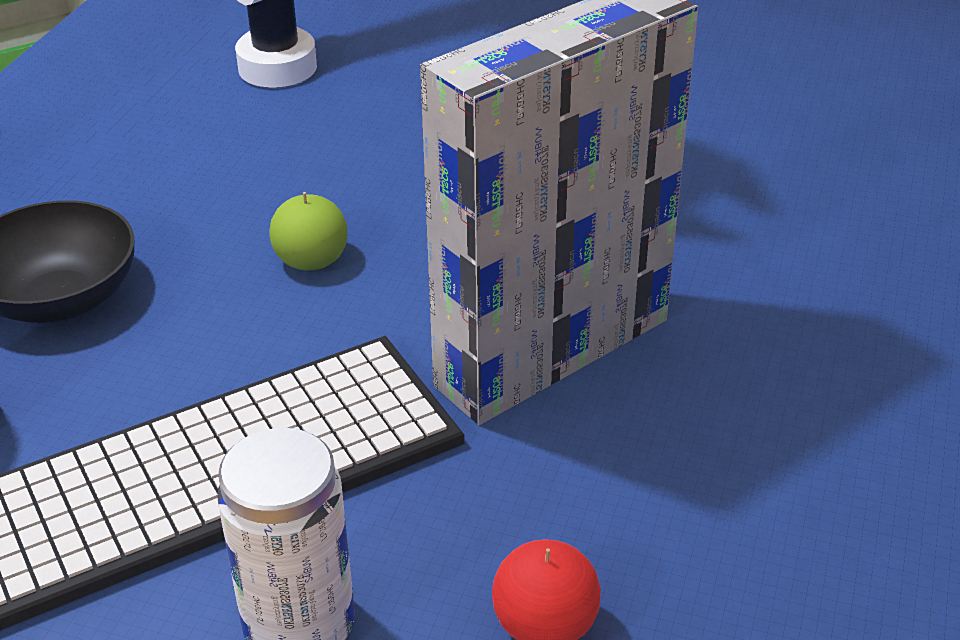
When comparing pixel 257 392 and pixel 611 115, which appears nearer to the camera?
pixel 611 115

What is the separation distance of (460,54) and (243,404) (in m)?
0.317

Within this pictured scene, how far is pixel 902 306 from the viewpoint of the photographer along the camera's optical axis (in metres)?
1.132

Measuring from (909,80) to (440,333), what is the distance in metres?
0.678

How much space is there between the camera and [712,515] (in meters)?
0.954

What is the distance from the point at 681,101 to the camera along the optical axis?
984mm

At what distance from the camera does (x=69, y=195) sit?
1.269m

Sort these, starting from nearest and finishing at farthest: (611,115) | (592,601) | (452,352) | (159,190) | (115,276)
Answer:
1. (592,601)
2. (611,115)
3. (452,352)
4. (115,276)
5. (159,190)

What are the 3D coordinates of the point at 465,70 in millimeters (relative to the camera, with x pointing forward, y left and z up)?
(873, 9, 160)

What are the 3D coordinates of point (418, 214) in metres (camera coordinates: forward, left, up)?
(1.241, 0.056, 0.096)

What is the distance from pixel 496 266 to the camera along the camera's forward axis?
94.4 cm

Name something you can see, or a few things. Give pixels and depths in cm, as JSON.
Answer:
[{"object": "box", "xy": [552, 194], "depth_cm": 94.3}, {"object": "keyboard", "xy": [171, 475], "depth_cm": 96.5}]

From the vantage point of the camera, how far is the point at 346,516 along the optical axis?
0.957 metres

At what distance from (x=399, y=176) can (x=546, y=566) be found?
54.7cm

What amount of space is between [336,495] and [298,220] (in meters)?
0.390

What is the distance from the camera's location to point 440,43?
4.893 feet

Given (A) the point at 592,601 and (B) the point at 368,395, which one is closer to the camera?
(A) the point at 592,601

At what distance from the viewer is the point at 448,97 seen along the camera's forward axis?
0.871 metres
